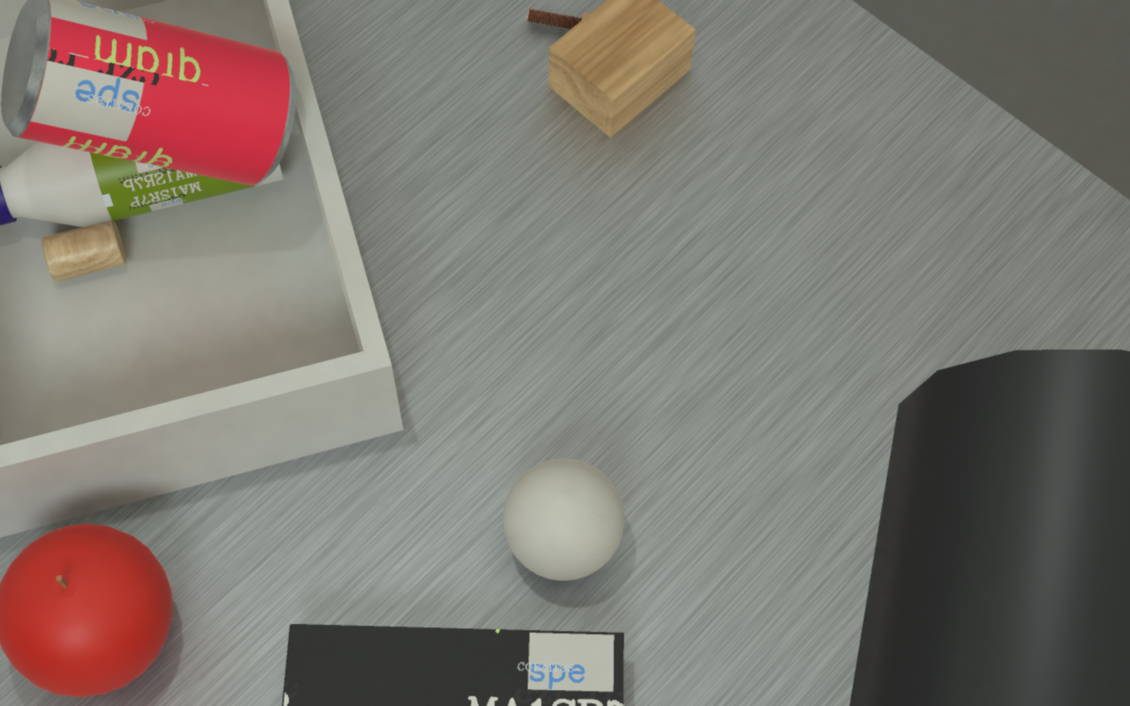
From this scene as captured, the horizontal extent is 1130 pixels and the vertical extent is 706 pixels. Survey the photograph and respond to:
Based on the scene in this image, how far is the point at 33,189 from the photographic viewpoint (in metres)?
0.831

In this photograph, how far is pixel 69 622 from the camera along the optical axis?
2.329 ft

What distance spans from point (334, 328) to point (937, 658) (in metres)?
0.576

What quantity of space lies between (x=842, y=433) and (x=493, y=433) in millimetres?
174

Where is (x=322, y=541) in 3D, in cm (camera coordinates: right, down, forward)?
(-11.6, 9.1, 79.9)

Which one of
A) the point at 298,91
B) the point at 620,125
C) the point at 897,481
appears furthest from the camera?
the point at 620,125

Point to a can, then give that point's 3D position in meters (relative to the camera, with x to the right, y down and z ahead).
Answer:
(146, 92), at (-0.188, -0.117, 0.747)

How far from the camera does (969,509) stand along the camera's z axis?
1.036ft

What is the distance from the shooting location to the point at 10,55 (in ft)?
2.516

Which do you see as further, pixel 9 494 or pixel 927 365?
pixel 927 365

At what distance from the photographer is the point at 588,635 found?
75.2 cm

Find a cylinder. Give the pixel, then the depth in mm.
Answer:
(83,251), 838 mm

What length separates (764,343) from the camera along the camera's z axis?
33.44 inches

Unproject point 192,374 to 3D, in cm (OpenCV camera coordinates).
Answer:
(-18.7, 1.1, 83.3)

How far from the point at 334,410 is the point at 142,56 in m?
0.183

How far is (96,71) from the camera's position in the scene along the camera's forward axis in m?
0.734

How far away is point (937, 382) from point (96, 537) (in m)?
0.490

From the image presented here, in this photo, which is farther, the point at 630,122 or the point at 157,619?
the point at 630,122

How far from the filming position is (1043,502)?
1.009 ft
